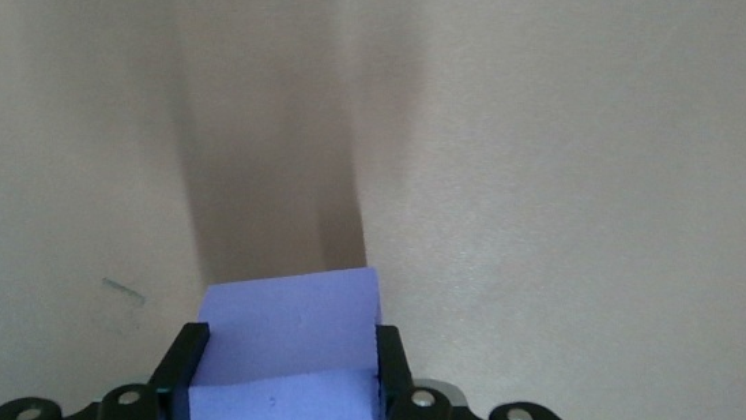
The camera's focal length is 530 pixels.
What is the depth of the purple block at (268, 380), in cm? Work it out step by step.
Actual size ≈ 4.7 cm
Opposite edges: (192, 380), (377, 380)
Size in pixels = 377 - 192 = 185 px
Distance = focal length × actual size / size in pixels = 530 × 4.7 / 185 = 13.5 cm
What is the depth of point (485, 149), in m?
0.196
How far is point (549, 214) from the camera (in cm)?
20.1
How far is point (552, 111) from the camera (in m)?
0.190
